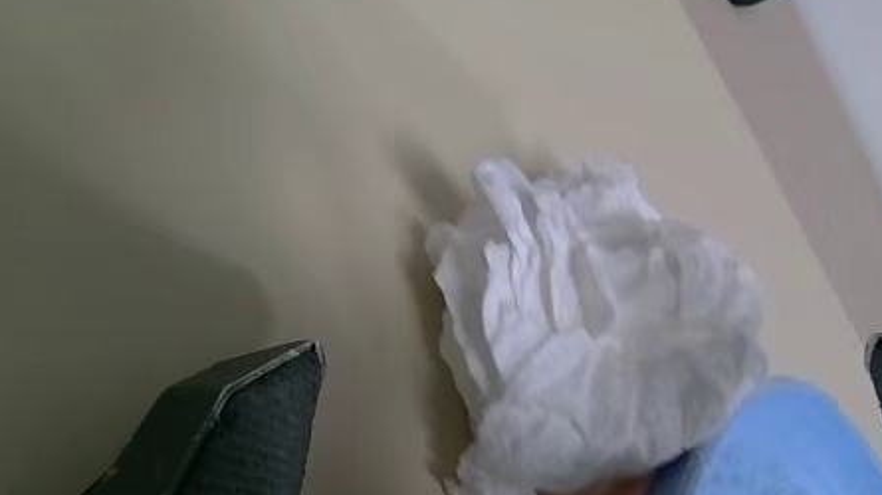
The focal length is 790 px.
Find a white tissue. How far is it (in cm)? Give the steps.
Location: (603, 351)
Edges: (441, 341), (759, 312)
Apparent span = √((759 − 441)² + (341 − 312)²) = 319 px
Actual span ≈ 5.6 cm
Distance from the camera = focal length × actual span ÷ apparent span = 790 × 5.6 ÷ 319 = 13.9 cm
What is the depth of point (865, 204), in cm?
49.6
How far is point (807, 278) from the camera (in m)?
0.35
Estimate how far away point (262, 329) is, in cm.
11.1
